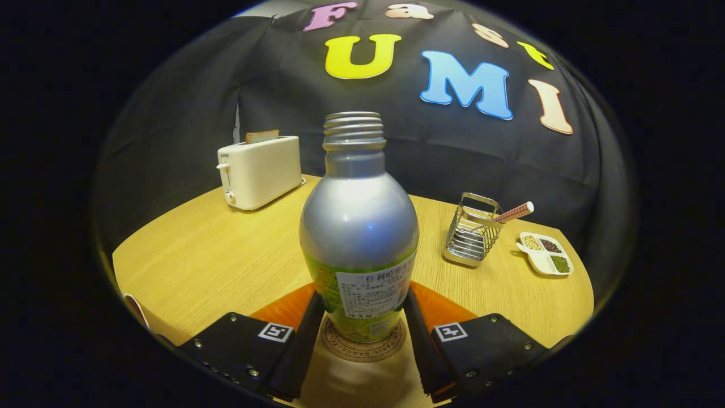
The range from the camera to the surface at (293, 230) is 0.33 meters.
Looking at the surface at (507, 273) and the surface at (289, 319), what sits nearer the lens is the surface at (289, 319).
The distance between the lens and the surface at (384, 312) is 0.10 meters.
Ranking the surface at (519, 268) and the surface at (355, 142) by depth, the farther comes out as the surface at (519, 268).
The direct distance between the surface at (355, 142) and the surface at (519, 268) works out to 0.35 meters.
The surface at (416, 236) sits 0.09 meters from the camera.
